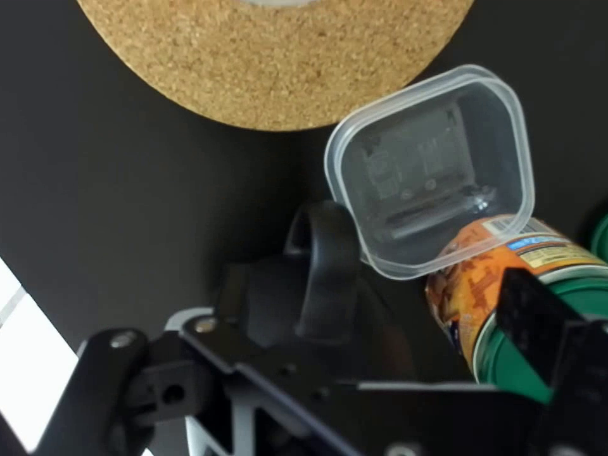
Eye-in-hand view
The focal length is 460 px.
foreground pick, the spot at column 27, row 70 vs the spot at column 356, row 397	The spot at column 356, row 397
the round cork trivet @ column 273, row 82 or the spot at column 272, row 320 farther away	The round cork trivet @ column 273, row 82
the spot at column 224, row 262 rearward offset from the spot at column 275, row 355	156 millimetres
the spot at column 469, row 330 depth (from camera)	225 millimetres
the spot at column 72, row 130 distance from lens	212 millimetres
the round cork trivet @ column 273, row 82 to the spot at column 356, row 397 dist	157 millimetres
